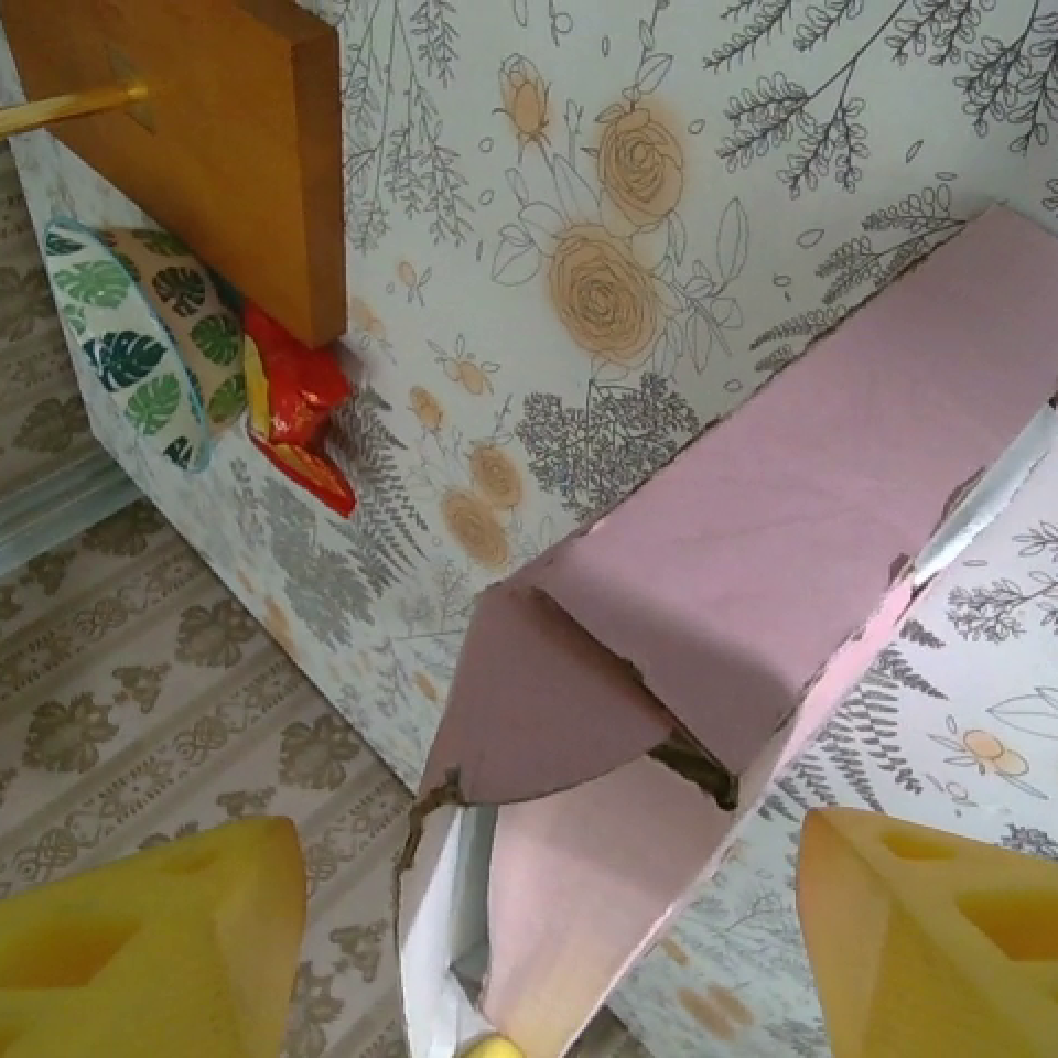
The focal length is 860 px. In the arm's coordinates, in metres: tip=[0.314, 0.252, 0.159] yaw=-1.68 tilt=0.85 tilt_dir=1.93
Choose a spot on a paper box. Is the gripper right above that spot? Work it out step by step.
Paper box: pixel (651, 671)
Spot straight below the gripper: (638, 771)
Offset right in the picture ≈ -0.003 m
Offset up in the picture ≈ 0.011 m
Picture right, in the arm's axes = (cos(yaw), sin(yaw)) = (cos(-1.68), sin(-1.68)) = (-0.109, -0.994)
Picture up, in the arm's axes = (-sin(yaw), cos(yaw)) = (0.994, -0.109)
Move = offset right × picture right + offset up × picture up = -0.003 × (-0.109, -0.994) + 0.011 × (0.994, -0.109) = (0.011, 0.002) m
Goal = tip + move = (0.314, 0.252) + (0.011, 0.002) = (0.325, 0.254) m
Distance to move = √(0.011² + 0.002²) = 0.011 m
Lined up (within 0.02 m)? 0.011 < 0.02, so yes
